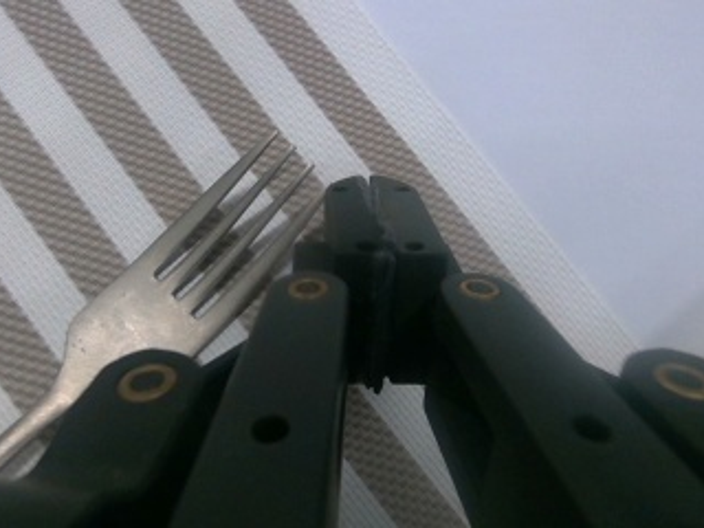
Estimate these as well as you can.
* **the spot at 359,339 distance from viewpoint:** 9 cm
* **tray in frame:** no
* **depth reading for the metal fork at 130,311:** 10 cm
